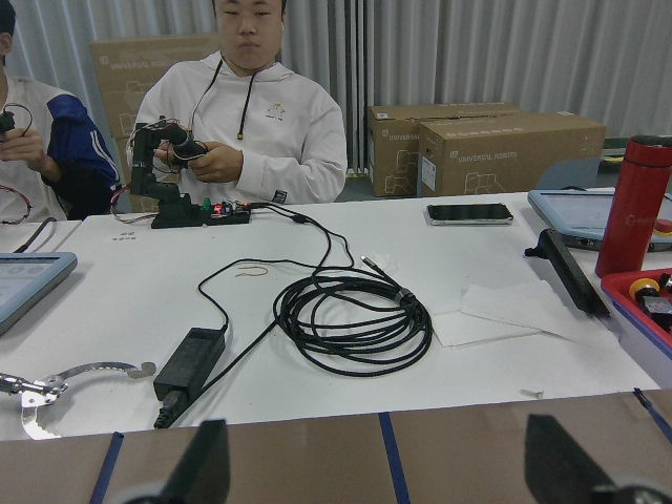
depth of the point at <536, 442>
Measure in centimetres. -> 13.8
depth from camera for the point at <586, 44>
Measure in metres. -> 3.129
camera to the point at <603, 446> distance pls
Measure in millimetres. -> 407
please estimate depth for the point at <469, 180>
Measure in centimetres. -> 251.6
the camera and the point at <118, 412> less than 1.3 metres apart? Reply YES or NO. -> YES
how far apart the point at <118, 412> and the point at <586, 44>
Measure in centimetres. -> 350.6
